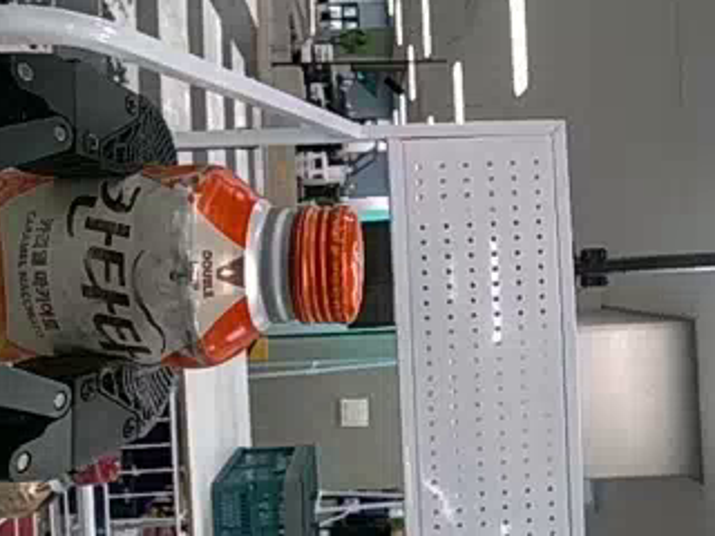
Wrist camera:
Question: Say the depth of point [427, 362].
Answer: Around 0.516 meters

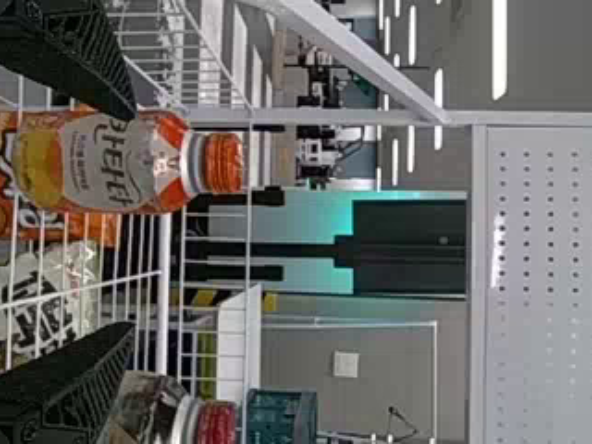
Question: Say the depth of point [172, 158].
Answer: Around 0.232 meters

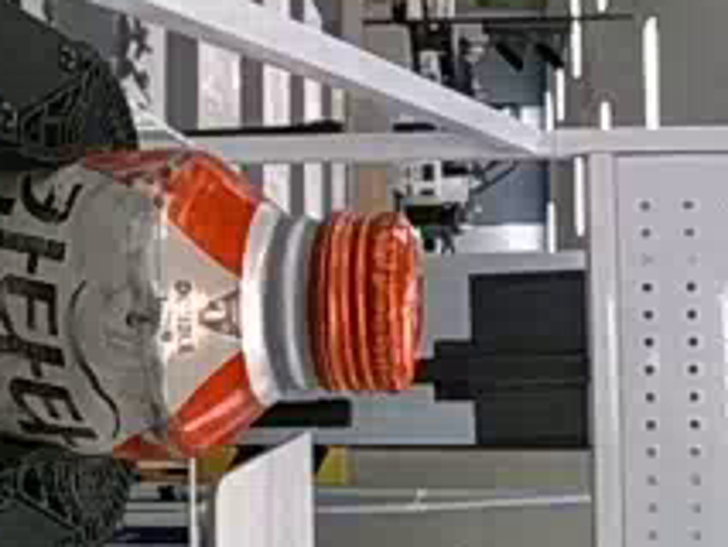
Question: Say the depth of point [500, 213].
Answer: Around 8.282 meters

